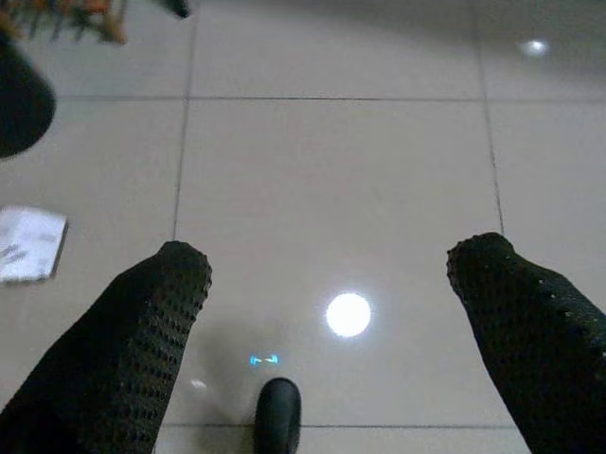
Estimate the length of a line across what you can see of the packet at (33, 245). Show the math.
Actual size: about 11.9 cm
Edges: (33, 207), (33, 281)
Apparent size = 281 - 207 = 74 px
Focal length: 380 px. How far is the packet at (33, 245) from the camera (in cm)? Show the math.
Depth = focal length * actual size / apparent size = 380 * 11.9 / 74 = 61.1 cm
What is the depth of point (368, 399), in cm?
58.5
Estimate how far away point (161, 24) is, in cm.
78.0
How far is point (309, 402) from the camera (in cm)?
58.3
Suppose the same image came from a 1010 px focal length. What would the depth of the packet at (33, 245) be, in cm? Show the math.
Depth = focal length * actual size / apparent size = 1010 * 11.9 / 74 = 162.4 cm
